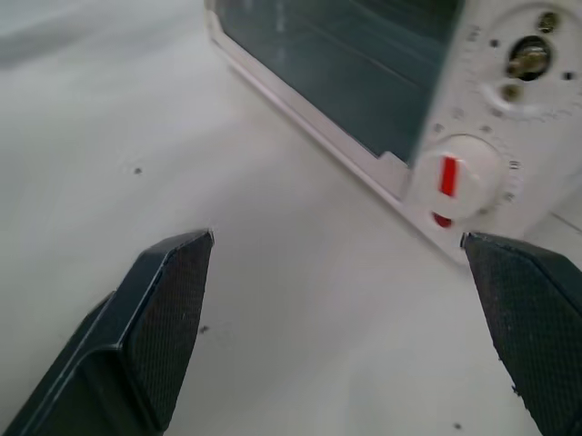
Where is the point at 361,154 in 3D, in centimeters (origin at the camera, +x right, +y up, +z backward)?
(5.1, 4.3, -24.3)

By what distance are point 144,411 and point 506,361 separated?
78 mm

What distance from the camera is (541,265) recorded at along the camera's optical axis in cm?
7.2

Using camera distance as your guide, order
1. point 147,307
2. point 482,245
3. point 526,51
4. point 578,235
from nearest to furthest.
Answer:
1. point 147,307
2. point 482,245
3. point 526,51
4. point 578,235

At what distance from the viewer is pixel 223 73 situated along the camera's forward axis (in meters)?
0.371

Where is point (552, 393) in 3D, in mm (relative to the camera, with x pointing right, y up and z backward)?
(50, -33, -67)

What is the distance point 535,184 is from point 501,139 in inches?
1.25

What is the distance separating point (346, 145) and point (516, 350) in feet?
0.629

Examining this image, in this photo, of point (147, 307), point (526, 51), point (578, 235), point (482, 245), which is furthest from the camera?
point (578, 235)

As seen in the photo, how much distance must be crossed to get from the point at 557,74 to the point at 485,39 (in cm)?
2.8

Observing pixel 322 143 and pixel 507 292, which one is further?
pixel 322 143

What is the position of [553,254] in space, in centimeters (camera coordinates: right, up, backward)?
(5.6, -0.8, -7.4)

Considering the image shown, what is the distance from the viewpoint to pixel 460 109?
15.6cm

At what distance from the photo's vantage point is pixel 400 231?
24.7 centimetres

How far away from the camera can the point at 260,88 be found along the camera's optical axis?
321 mm

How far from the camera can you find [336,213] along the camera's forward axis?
260mm

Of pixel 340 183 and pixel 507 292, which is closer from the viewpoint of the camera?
pixel 507 292

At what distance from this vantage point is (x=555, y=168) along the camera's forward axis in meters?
0.156

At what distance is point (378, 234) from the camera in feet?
0.807

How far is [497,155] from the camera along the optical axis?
15.6cm

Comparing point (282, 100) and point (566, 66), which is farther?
point (282, 100)

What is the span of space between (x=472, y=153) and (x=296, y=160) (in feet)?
0.503
